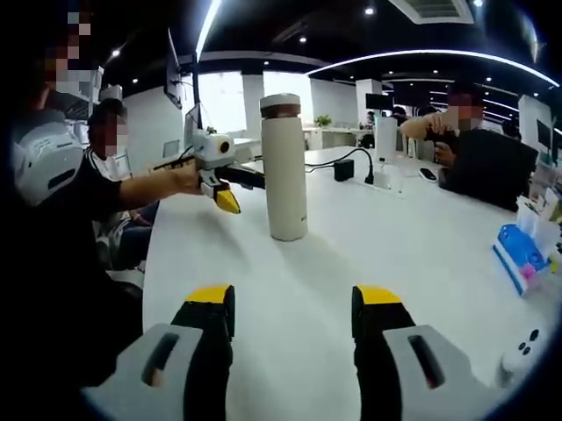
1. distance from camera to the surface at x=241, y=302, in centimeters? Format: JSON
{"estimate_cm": 19.6}
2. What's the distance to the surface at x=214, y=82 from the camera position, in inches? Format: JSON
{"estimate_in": 147.2}
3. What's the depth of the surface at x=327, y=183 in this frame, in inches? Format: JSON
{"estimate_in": 21.8}
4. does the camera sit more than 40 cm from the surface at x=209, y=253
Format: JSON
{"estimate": false}
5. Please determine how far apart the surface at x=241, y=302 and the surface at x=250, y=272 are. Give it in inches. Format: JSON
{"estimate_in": 2.1}
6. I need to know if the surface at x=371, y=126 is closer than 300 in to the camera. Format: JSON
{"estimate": true}
